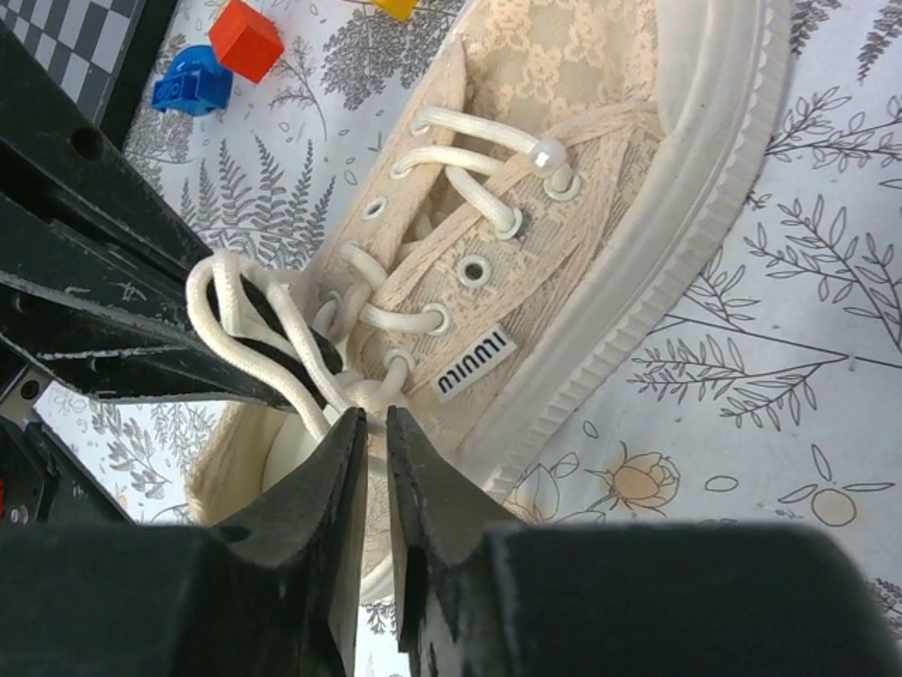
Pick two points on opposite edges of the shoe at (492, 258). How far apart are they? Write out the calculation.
Physical size ~ 9.8 cm
Edges: (385, 148), (606, 375)
Size in pixels = sqrt((606 - 385)**2 + (375 - 148)**2) = 317 px
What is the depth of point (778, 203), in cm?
17.0
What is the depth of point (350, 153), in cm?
27.8
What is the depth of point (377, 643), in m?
0.239
